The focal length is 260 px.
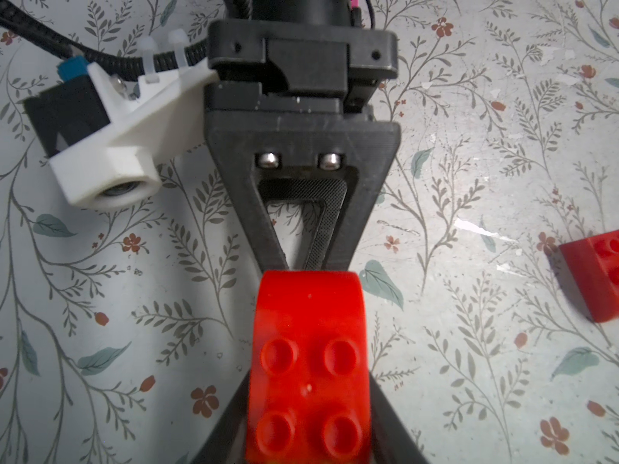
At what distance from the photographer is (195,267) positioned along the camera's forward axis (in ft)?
0.57

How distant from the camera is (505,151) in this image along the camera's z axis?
7.57 inches

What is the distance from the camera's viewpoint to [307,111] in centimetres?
9.0

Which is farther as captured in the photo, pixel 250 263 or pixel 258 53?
pixel 250 263

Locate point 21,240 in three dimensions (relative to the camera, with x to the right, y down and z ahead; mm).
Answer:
(-202, 5, 179)

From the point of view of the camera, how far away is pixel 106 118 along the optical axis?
10.6cm

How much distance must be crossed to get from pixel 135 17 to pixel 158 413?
0.966 feet

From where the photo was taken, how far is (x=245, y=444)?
67mm

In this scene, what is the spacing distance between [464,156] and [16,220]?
0.33m

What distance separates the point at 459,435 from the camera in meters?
0.15

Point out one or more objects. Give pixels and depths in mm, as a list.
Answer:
- red lego (310,361): 71 mm

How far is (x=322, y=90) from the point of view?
0.292 ft

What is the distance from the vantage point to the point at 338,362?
0.232ft

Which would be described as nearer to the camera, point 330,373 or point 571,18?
point 330,373

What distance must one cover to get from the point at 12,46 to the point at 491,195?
0.41 metres

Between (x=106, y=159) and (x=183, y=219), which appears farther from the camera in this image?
(x=183, y=219)

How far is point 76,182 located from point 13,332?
0.14 metres

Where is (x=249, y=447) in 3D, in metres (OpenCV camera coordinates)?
(-0.015, 0.051, 0.065)
